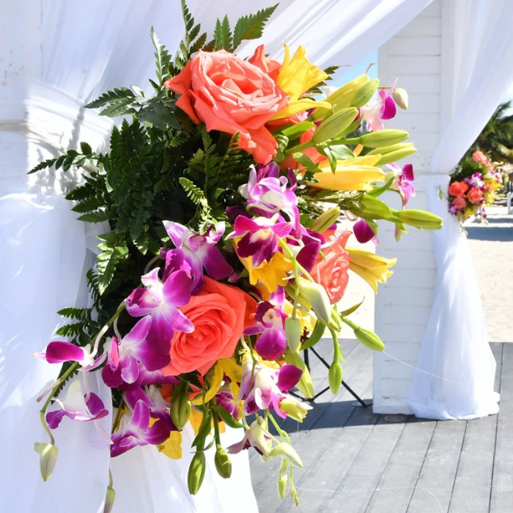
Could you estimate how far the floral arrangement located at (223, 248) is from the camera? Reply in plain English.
From the lens, the floral arrangement located at (223, 248) is about 98.2 cm away.

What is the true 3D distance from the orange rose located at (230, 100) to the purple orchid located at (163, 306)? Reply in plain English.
A string stretched from the orange rose located at (230, 100) to the purple orchid located at (163, 306) would measure 21.2 cm.

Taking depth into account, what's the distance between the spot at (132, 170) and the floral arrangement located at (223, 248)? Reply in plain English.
The floral arrangement located at (223, 248) lies at a distance from the spot at (132, 170) of about 12.1 cm.

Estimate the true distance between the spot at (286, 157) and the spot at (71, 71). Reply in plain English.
Measured in 3D, the distance from the spot at (286, 157) to the spot at (71, 71) is 24.2 cm.

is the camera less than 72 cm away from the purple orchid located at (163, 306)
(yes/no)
no

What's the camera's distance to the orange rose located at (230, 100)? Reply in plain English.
The estimated depth of the orange rose located at (230, 100) from the camera is 96.7 cm.

